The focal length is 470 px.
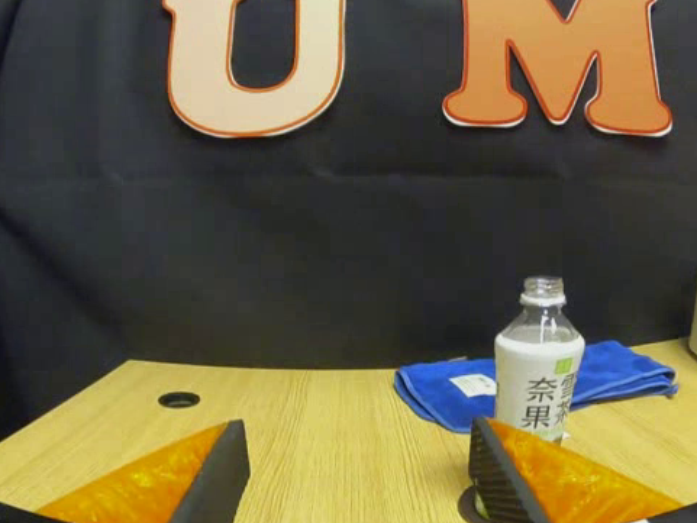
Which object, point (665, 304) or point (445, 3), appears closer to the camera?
point (445, 3)

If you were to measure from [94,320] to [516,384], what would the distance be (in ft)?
2.062

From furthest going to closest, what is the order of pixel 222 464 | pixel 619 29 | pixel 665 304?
pixel 665 304 > pixel 619 29 > pixel 222 464

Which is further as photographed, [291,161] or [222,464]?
[291,161]

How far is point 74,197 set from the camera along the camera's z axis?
0.605 metres

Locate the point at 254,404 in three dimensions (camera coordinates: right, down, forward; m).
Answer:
(-0.118, 0.207, 0.552)

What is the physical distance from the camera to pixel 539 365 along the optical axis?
0.270 metres

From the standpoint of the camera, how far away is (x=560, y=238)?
619 millimetres

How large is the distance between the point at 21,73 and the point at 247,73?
419 mm

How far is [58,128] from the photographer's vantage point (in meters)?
0.586

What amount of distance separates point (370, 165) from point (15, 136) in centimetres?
57.9

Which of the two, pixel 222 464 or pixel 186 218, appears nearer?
pixel 222 464

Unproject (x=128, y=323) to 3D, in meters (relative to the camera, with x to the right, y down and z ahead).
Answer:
(-0.338, 0.114, 0.651)

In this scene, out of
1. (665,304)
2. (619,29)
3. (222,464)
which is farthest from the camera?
(665,304)

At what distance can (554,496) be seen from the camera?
9.5 cm

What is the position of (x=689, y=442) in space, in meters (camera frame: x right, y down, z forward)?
(0.352, 0.224, 0.352)

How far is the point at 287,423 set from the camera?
0.507m

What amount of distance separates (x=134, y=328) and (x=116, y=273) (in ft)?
0.329

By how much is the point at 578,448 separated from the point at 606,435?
4.9 centimetres

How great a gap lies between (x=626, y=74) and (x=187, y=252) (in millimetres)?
719

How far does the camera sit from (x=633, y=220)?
0.611 metres

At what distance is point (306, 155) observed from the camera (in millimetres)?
597

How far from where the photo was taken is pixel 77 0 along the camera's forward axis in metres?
0.567
